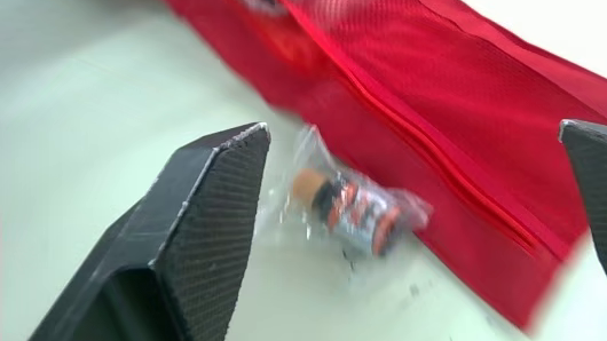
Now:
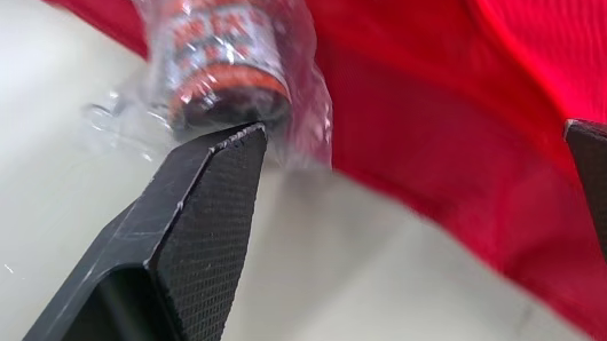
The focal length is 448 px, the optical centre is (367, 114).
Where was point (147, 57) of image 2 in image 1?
hidden
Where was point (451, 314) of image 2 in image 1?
[355, 296]
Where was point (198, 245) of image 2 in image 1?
on the gripper
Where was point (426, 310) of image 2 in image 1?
[341, 292]
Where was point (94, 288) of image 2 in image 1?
on the gripper
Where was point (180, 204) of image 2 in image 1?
on the gripper
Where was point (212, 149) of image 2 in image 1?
on the gripper
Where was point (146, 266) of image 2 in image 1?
on the gripper
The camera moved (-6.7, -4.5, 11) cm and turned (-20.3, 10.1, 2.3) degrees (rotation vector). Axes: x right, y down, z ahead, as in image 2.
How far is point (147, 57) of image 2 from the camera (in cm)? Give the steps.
In image 1: hidden, so can't triangulate
Depth by eye ≈ 12.9 cm
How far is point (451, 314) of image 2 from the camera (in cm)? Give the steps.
In image 1: (355, 296)
Lens distortion: small
With the camera's turn undone = (355, 296) rotated by (20.3, -10.1, -2.3) degrees = (282, 131)
Shift in y = 131 - 314 = -183 px
Pixels from centre = 131 - 114 = 17 px
Depth = (focal length * move down - pixels from centre * move ahead) / shift = (448 * (-4.5) - 17 * 11) / (-183) = (-2016 - 187) / (-183) = -2203 / (-183) = 12.0 cm
